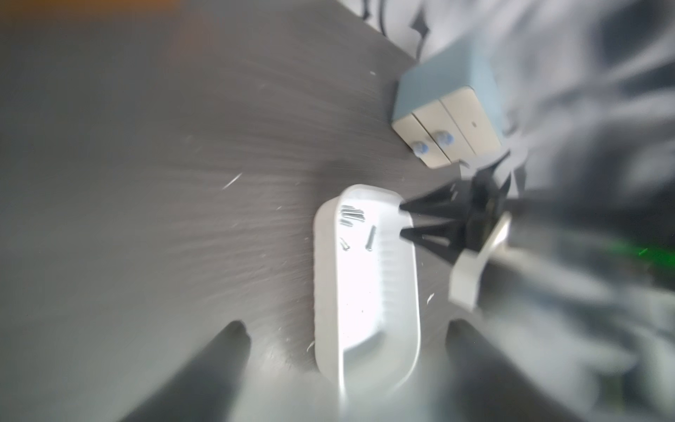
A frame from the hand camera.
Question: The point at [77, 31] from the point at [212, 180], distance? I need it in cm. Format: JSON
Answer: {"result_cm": 14.5}

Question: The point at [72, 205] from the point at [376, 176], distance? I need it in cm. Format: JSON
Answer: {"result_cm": 37.5}

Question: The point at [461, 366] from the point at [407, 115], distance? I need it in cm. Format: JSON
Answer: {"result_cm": 42.7}

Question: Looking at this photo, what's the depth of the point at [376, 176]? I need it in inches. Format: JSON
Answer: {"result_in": 17.1}

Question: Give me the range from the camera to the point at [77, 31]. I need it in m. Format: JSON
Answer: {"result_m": 0.191}

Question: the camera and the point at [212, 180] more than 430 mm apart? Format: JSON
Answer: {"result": false}

